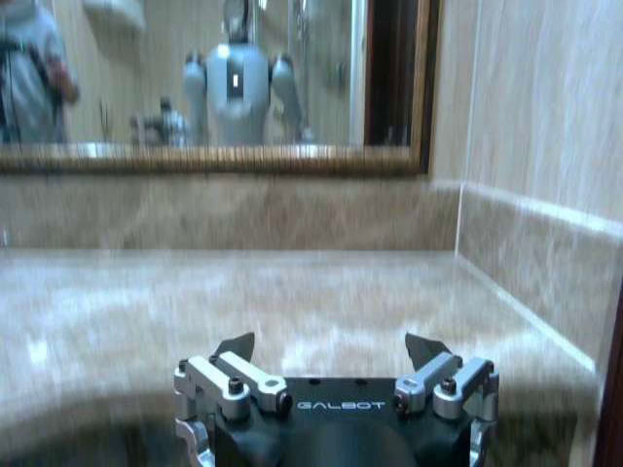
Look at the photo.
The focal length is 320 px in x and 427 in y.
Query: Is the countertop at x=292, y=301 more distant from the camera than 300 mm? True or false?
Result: True
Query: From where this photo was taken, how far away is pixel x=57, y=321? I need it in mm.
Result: Around 458 mm.
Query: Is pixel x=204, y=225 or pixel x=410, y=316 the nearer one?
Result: It's pixel x=410, y=316.
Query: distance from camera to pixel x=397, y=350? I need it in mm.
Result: About 405 mm from the camera.
